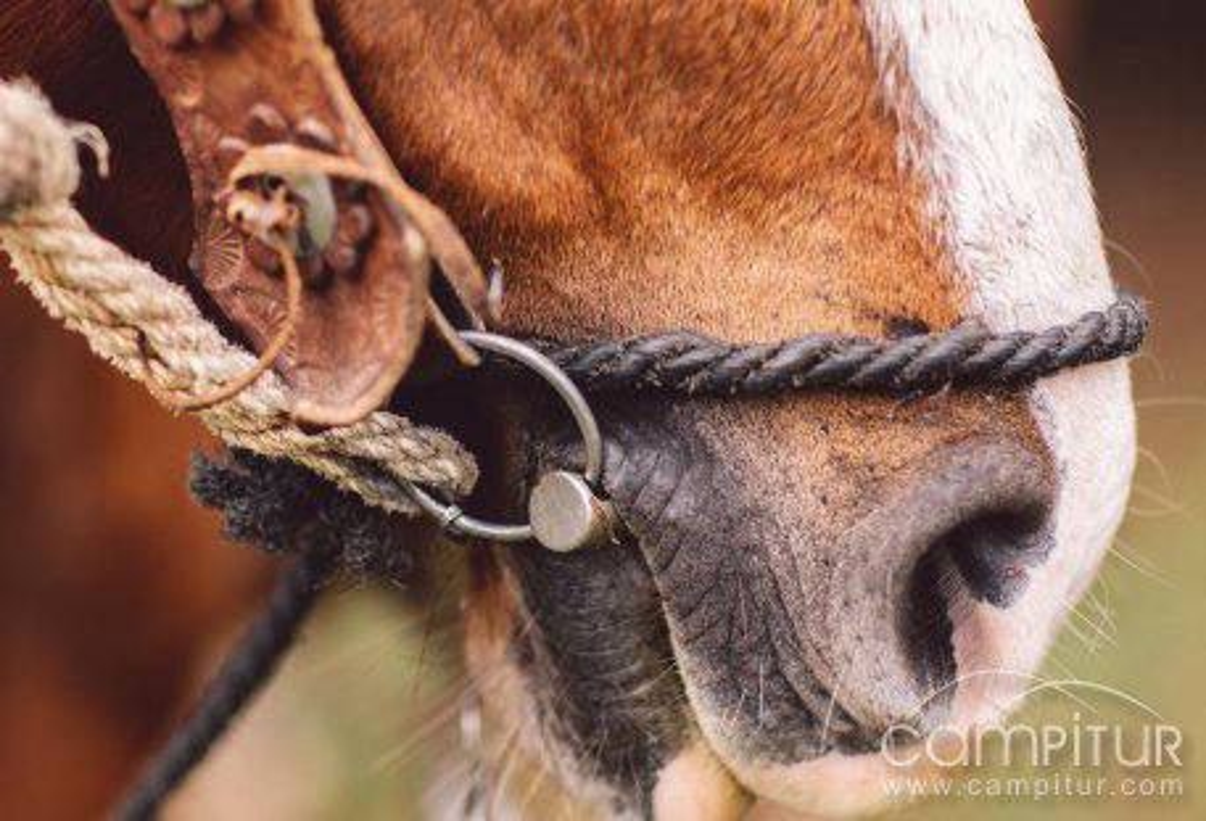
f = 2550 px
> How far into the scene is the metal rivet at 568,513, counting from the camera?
Its depth is about 0.718 meters.
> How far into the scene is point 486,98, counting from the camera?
Its depth is about 0.701 meters.
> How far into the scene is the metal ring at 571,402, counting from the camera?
Its depth is about 0.711 meters.
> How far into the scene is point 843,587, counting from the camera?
Its depth is about 0.697 meters.
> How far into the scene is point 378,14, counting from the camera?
Its depth is about 0.694 meters.
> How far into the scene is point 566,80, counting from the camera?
Its depth is about 0.699 meters.
